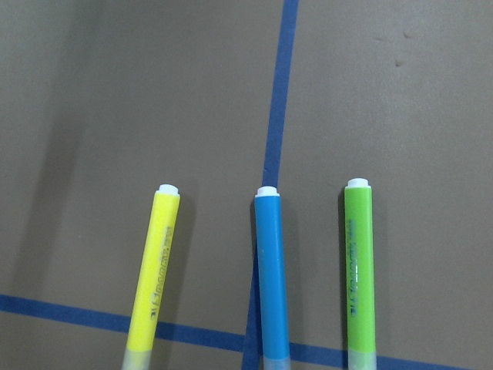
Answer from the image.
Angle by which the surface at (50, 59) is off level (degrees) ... 0°
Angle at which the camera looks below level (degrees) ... 82°
